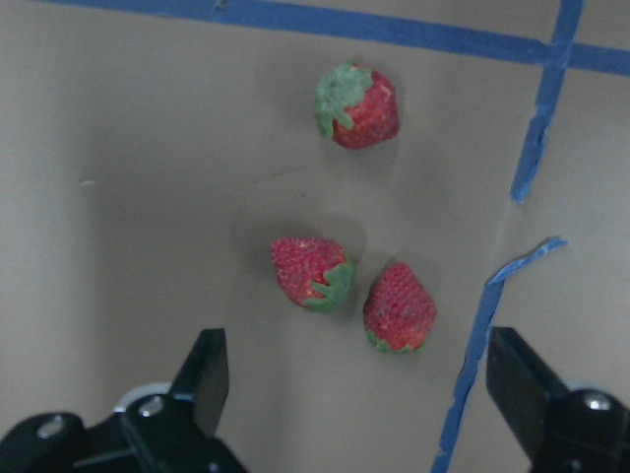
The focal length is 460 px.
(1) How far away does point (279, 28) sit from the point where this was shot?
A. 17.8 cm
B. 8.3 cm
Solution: A.
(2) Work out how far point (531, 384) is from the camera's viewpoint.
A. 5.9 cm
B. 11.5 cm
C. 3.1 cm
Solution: B.
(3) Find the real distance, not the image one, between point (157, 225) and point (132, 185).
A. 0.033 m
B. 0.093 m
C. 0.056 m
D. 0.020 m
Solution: D.
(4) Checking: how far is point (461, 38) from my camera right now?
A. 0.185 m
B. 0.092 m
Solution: A.
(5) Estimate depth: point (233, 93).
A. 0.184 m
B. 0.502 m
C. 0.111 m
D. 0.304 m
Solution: A.
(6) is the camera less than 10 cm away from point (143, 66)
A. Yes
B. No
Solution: B.
